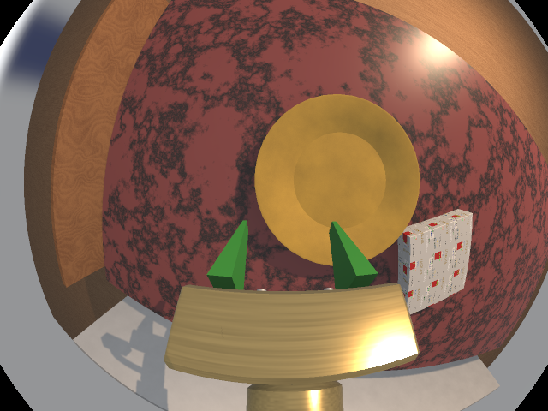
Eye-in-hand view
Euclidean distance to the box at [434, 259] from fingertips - 25.7 cm.
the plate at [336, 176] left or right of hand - Right.
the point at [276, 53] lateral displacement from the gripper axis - 1.3 cm to the left.
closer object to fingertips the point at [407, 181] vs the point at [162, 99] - The point at [407, 181].
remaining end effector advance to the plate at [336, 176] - 12.2 cm.
